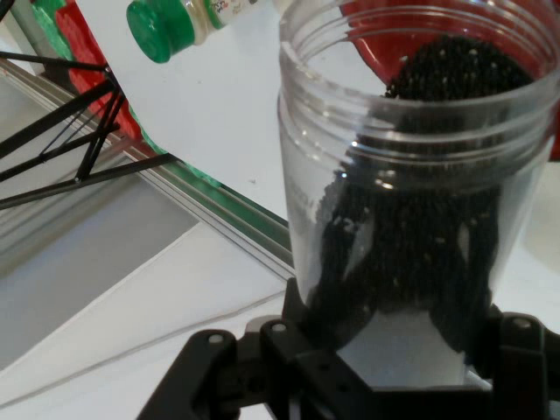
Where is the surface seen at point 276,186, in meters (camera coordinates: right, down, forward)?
(-0.003, -0.025, 0.551)

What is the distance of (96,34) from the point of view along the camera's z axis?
0.708m

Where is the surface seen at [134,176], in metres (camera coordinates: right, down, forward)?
(-0.307, -0.072, 1.116)

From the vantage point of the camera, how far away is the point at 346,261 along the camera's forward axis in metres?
0.135

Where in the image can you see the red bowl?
(367, 36)

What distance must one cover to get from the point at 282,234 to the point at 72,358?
36.3cm

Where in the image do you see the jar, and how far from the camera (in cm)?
(403, 192), 12.4 cm

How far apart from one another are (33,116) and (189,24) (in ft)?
4.112

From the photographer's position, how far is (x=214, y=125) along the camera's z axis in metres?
0.581

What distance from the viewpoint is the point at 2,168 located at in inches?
44.39

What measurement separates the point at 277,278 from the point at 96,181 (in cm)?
30.8

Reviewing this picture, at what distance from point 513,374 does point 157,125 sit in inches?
27.13

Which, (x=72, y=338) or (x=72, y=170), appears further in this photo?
(x=72, y=170)

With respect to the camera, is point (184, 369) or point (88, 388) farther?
point (88, 388)

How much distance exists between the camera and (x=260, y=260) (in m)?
0.797

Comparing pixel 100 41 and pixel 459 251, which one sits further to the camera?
pixel 100 41

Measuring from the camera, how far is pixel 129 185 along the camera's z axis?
1.099 meters

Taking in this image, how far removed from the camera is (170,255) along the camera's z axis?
902 millimetres

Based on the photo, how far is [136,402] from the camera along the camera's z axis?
0.700 m
